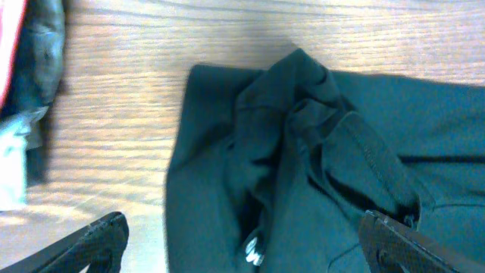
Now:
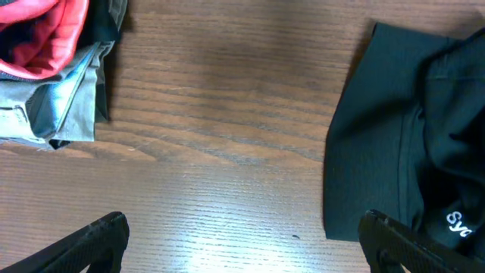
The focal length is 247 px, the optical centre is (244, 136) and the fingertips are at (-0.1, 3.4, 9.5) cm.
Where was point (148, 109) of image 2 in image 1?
[84, 167]
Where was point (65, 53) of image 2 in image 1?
out of view
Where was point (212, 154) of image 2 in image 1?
[150, 204]
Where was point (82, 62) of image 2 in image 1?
[7, 132]
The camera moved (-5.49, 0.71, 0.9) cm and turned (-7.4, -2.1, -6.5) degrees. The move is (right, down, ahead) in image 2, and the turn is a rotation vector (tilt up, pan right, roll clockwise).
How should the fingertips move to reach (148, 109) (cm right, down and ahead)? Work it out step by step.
Same point in image 1: (84, 167)
Lens distortion: small
Corrected for the turn = (84, 167) rotated by (7.4, 2.1, 6.5) degrees = (96, 117)
Disparity in x = 96 - 148 = -52 px
Pixels from centre = 96 - 244 = -148 px
Depth = (focal length * move right - pixels from centre * move ahead) / disparity = (247 * (-5.49) - (-148) * 0.9) / (-52) = (-1356.03 - (-133.2)) / (-52) = -1222.83 / (-52) = 23.5 cm
Right of the camera = (x - centre x) * depth / focal length = (148 - 244) * 23.5 / 247 = -9.1 cm
Down from the camera = (y - centre y) * depth / focal length = (109 - 136) * 23.5 / 247 = -2.6 cm
Offset = (right, down, depth) - fingertips = (-9.1, -2.6, 23.5) - (-0.1, 3.4, 9.5) = (-9.0, -6.0, 14.0) cm
Is that point where the fingertips would close? no
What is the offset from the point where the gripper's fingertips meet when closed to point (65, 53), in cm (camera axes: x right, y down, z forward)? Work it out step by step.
Same point in image 1: out of view, so can't triangulate
Estimated depth ~ 16.6 cm
Right of the camera ~ -12.2 cm
Down from the camera ~ -5.7 cm
Offset = (right, down, depth) - fingertips = (-12.2, -5.7, 16.6) - (-0.1, 3.4, 9.5) = (-12.1, -9.1, 7.1) cm
Is that point where the fingertips would close? no
